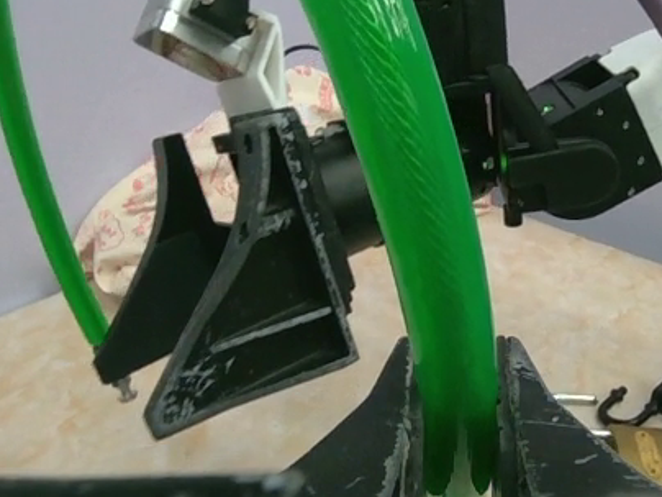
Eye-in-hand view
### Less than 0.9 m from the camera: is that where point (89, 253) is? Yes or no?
yes

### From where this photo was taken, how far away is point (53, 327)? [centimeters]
Point (53, 327) sits about 68.5 cm away.

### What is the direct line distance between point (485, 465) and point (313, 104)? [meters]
Somewhere around 0.776 m.

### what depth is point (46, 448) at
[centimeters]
Depth: 55.0 cm.

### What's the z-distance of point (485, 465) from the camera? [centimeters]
11.1 cm from the camera.

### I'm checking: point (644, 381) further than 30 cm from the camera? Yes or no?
yes

